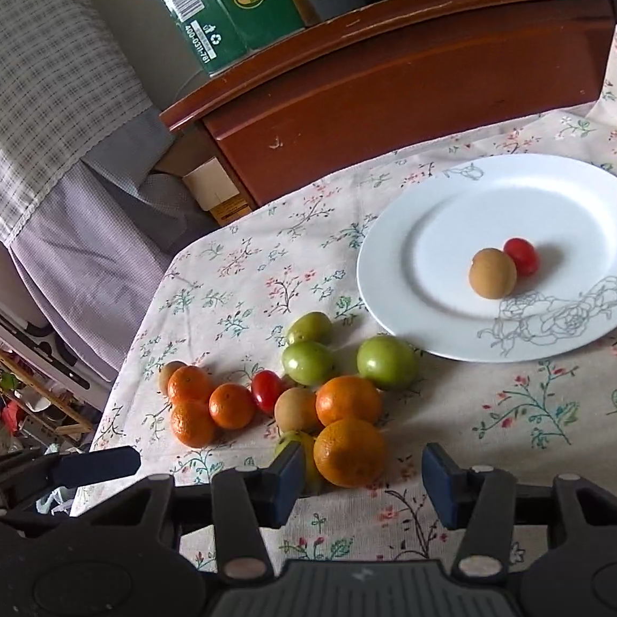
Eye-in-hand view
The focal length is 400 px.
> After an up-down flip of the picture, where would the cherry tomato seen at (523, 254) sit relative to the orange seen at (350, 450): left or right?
right
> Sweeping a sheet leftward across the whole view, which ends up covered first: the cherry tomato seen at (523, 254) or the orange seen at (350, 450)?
the cherry tomato
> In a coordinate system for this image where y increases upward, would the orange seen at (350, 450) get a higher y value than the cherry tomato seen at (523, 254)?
no
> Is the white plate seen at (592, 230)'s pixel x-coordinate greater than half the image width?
yes
